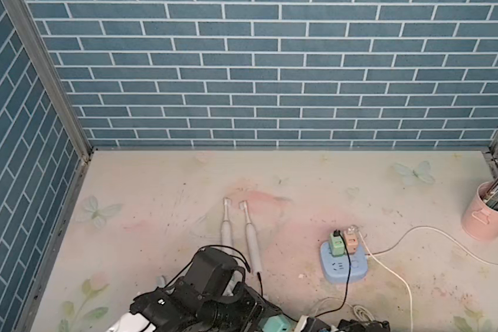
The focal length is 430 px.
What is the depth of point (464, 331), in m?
0.909
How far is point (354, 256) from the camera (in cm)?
98.1
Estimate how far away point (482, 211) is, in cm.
98.2
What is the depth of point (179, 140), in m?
1.260
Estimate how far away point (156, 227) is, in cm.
106.3
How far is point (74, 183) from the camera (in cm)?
121.8
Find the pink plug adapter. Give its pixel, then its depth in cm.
(351, 233), 96.1 cm
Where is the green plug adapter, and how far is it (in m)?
(337, 248), 0.949 m
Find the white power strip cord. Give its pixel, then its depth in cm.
(470, 247), 103.6 cm
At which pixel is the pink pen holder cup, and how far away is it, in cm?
(491, 206), 100.1 cm
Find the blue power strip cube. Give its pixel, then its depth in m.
(335, 268), 0.966 m
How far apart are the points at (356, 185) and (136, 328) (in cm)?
74.4
